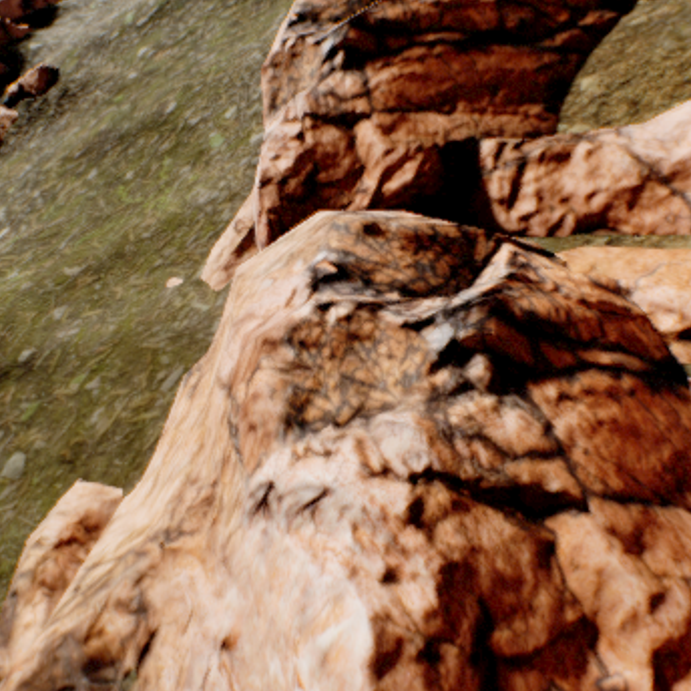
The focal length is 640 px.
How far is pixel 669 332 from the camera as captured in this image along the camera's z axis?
16631 millimetres

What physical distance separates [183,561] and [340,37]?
1949 cm

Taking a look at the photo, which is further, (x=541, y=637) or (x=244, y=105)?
(x=244, y=105)

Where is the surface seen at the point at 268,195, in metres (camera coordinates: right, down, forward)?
(-2.88, -5.47, 22.95)

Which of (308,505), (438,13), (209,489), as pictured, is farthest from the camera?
(438,13)

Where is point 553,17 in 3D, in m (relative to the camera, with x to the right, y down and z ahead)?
(7.88, -12.68, 24.97)

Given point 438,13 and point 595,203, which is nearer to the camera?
point 595,203

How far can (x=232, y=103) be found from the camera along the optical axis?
1505 inches

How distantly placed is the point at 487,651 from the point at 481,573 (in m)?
1.15

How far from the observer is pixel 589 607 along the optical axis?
11081mm

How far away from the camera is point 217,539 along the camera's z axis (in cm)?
1533

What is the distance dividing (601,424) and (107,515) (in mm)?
16224

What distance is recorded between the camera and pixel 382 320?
14.1 m

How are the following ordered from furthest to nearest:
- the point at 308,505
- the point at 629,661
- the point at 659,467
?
the point at 659,467 → the point at 308,505 → the point at 629,661

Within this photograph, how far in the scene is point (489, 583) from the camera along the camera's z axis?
35.8 ft

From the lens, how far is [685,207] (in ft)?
60.7

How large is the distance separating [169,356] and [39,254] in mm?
17701

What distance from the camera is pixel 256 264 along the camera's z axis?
62.2 feet

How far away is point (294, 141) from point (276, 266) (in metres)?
8.45

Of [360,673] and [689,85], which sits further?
[689,85]

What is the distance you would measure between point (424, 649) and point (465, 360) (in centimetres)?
551

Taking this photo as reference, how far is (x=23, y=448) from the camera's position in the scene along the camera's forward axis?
26.4 m

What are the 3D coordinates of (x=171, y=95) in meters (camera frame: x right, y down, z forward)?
(-12.26, -17.56, 43.26)
